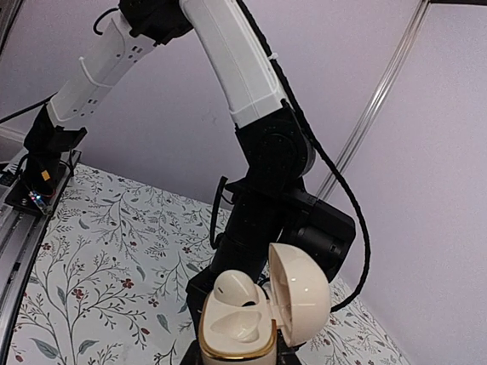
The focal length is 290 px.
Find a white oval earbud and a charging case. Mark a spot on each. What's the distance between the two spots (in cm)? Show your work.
White oval earbud: pixel (233, 285), depth ≈ 9.3 cm
Charging case: pixel (237, 335), depth ≈ 7.3 cm
Gap across the image ≈ 0.9 cm
Depth gap = 9.3 - 7.3 = 2.0 cm
Total distance = sqrt(gap across the image^2 + depth gap^2) = sqrt(0.9^2 + 2.0^2) = 2.2 cm
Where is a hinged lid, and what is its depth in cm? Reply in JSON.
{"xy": [300, 287], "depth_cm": 8.0}
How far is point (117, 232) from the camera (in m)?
0.463
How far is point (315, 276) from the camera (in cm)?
8.3
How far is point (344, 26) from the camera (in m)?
0.691
